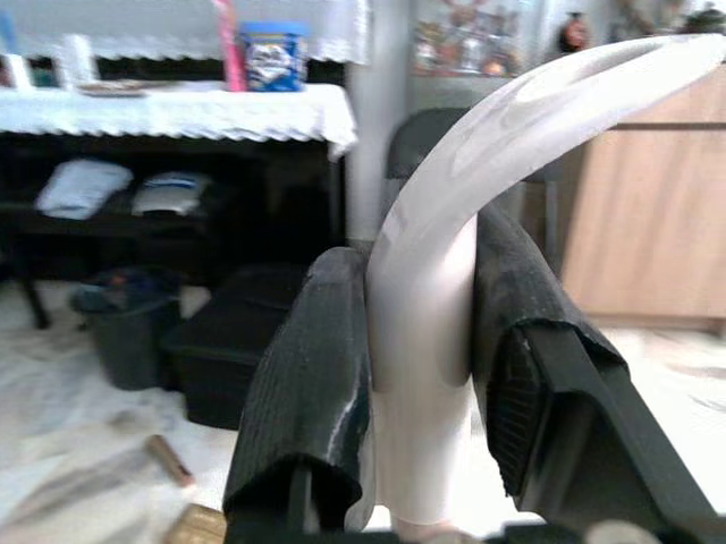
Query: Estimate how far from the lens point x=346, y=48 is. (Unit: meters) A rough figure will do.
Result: 1.27
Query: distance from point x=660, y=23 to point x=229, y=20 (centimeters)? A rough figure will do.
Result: 120
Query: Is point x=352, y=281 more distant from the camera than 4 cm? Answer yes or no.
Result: Yes.
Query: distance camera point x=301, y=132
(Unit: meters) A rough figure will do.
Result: 1.12
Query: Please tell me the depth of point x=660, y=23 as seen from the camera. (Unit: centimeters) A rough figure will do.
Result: 133
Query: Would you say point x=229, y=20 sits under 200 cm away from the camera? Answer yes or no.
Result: Yes.
